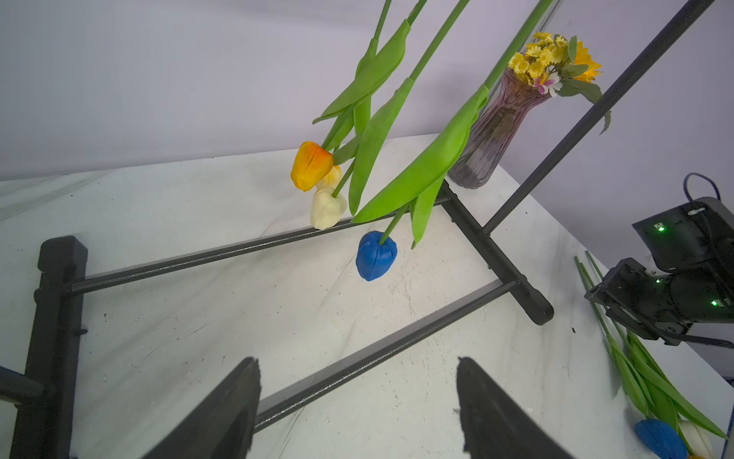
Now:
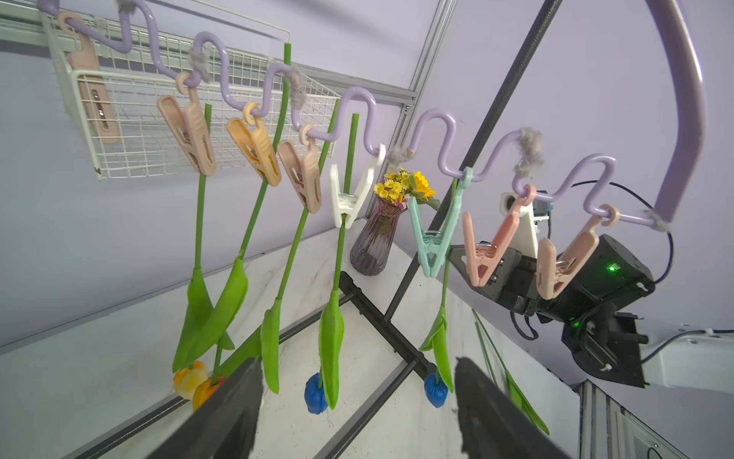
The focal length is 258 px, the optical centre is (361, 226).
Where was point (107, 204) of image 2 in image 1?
[217, 27]
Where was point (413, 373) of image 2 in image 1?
[508, 294]
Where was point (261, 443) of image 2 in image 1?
[341, 303]
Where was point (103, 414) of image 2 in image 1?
[209, 234]
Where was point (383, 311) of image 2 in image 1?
[482, 223]
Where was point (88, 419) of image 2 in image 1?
[197, 234]
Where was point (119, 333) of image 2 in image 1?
[223, 175]
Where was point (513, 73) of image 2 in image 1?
out of view
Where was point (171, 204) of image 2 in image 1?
[275, 46]
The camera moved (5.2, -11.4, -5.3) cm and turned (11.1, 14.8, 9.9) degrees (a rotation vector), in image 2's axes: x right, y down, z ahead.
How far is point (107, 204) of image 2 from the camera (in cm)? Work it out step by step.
In image 1: (217, 27)
Lens distortion: small, but non-square pixels can throw off triangulation
Depth by eye ≈ 37.3 cm
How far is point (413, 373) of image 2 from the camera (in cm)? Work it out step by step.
In image 1: (508, 294)
Lens distortion: small, but non-square pixels can throw off triangulation
Depth by eye ≈ 51.3 cm
